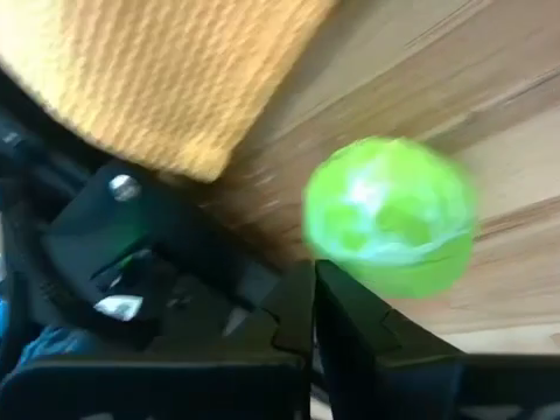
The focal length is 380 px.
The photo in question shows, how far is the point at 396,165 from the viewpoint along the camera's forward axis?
4.10 inches

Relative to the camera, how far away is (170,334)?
0.132m

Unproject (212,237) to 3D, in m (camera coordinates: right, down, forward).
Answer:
(-0.025, 0.010, 0.141)

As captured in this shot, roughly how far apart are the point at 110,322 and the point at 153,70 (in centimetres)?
8.9

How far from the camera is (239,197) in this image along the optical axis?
0.507 feet

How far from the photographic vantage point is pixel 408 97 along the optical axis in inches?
4.19

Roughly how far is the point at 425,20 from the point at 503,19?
17 millimetres

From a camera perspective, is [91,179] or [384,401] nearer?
[384,401]

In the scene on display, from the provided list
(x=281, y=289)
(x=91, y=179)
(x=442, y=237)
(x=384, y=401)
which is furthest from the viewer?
(x=91, y=179)

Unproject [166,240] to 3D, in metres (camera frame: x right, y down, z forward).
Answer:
(-0.044, 0.012, 0.147)

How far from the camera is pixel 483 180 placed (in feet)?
0.398

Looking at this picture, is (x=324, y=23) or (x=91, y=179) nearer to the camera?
(x=324, y=23)

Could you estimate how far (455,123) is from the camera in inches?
4.29

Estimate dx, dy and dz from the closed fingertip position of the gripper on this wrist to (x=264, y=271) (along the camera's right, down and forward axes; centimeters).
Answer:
(-1.8, 0.4, 3.9)

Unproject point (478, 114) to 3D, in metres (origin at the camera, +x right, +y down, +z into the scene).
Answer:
(0.056, -0.027, 0.106)

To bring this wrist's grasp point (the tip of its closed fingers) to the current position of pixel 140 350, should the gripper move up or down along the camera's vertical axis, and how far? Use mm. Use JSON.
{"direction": "down", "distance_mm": 29}

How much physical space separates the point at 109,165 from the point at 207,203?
0.156 ft

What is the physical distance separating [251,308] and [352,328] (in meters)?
0.094

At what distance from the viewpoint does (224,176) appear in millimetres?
148

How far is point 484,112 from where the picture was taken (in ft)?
0.343

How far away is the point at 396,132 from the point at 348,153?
18 mm

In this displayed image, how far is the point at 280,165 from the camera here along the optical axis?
0.136m

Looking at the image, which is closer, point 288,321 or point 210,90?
point 288,321

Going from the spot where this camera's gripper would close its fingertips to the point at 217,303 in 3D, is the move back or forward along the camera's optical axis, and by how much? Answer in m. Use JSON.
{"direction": "forward", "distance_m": 0.034}

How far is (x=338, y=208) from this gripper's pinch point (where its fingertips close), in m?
0.022

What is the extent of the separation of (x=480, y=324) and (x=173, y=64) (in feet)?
0.597

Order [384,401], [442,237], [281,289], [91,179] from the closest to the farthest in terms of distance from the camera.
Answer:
1. [384,401]
2. [281,289]
3. [442,237]
4. [91,179]
